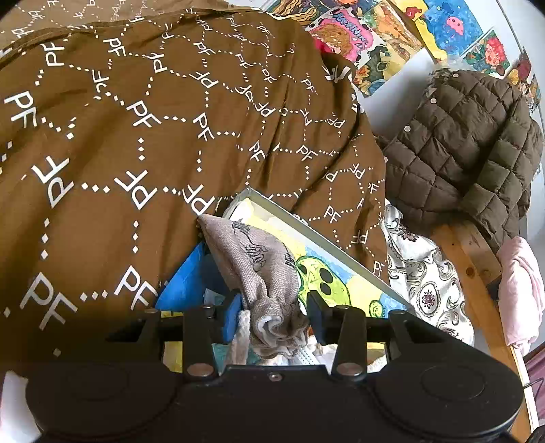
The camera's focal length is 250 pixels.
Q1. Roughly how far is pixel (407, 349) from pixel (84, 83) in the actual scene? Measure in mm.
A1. About 285 millimetres apart.

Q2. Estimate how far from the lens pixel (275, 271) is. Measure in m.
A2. It's roughly 0.155 metres from the lens.

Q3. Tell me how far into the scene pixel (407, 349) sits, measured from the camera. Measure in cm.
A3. It's about 6.5 centimetres away.

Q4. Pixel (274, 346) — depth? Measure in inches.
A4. Estimated at 5.3 inches.

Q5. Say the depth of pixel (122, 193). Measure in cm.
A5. 15.9 centimetres, roughly.

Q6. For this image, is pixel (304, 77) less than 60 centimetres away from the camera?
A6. yes

